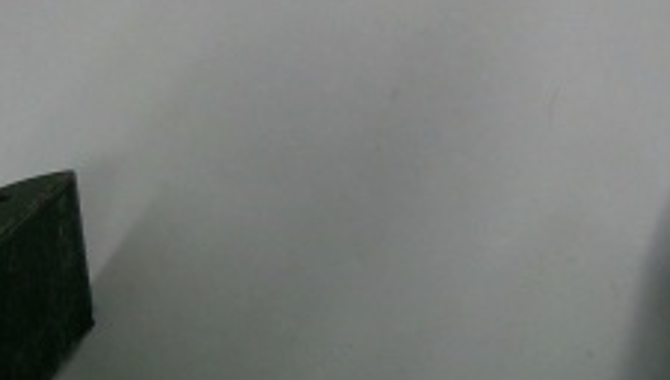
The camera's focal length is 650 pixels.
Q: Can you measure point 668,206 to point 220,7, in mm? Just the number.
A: 83
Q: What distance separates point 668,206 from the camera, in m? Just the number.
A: 0.102
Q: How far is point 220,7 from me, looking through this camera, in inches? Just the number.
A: 4.5
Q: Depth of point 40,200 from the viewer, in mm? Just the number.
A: 75
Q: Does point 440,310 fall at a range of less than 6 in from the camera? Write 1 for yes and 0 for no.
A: 1
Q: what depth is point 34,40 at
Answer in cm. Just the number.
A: 11.4
